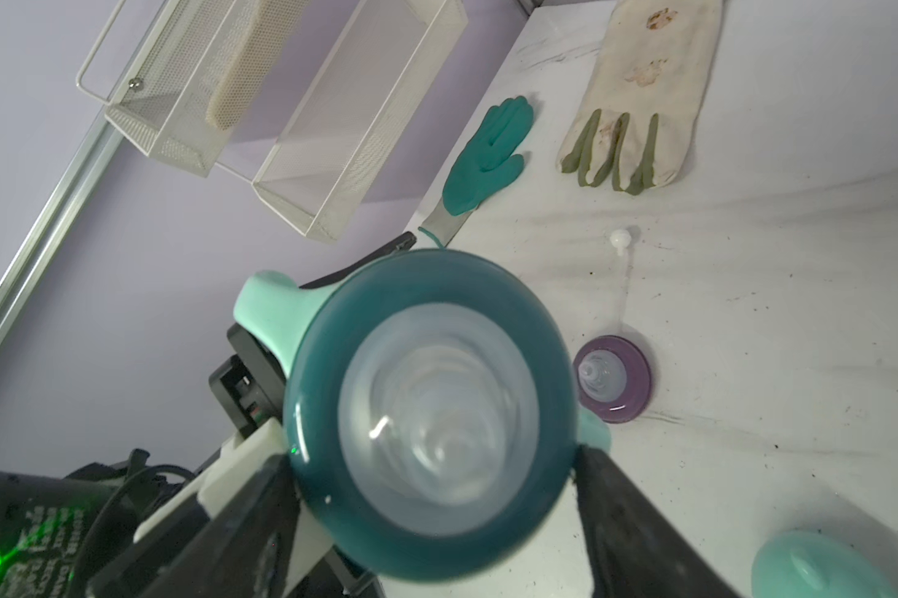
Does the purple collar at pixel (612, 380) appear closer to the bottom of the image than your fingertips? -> No.
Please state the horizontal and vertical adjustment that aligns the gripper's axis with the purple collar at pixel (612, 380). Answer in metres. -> Right: 0.147 m, then down: 0.163 m.
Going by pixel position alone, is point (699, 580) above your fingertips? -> No.
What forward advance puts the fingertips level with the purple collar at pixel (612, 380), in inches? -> 7.7 in.
